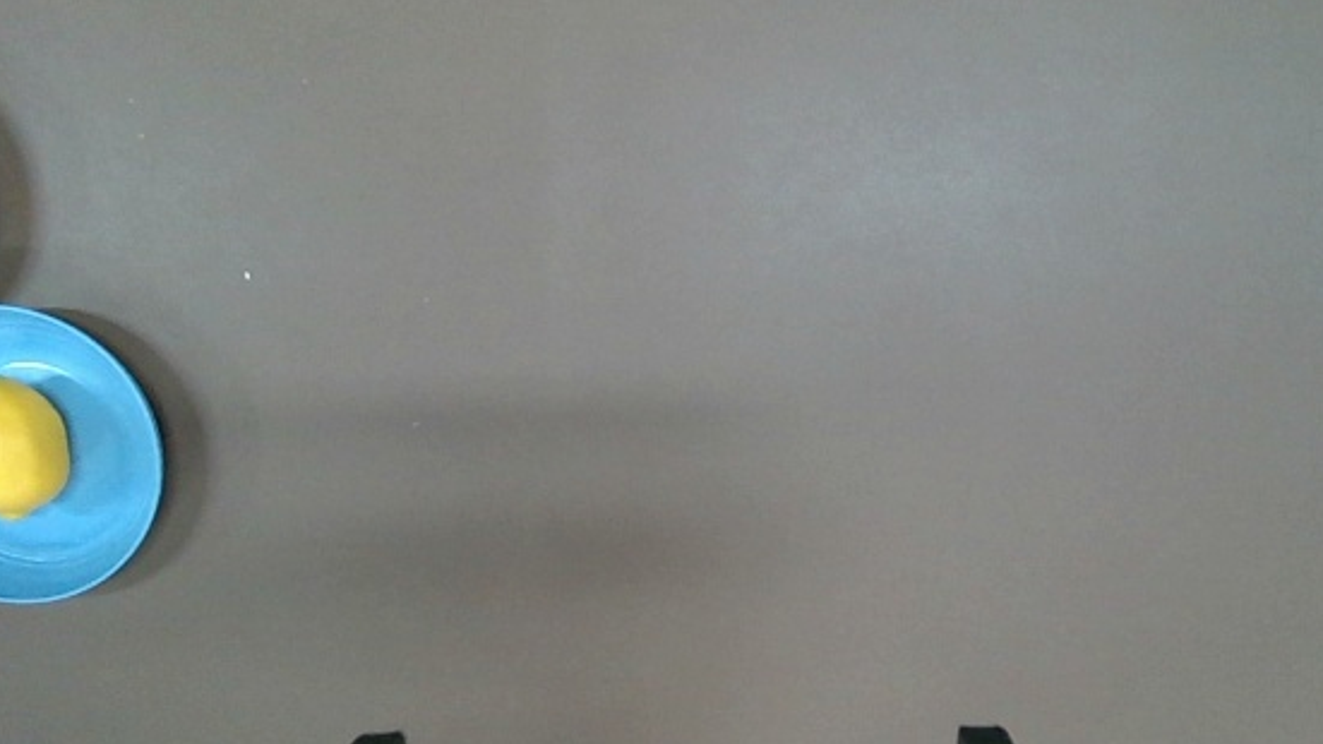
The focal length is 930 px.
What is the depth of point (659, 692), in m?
0.65
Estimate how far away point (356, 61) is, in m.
0.58
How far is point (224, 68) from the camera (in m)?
0.58
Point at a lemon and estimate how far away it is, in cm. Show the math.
Position in the image: (15, 447)
Edge pixels: (21, 382), (21, 517)
Span in the image = 517 − 382 = 135 px
Actual span ≈ 8.5 cm
Distance = focal length × actual span / span in the image = 930 × 8.5 / 135 = 58.6 cm
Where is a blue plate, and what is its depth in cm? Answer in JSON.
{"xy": [114, 512], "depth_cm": 62.1}
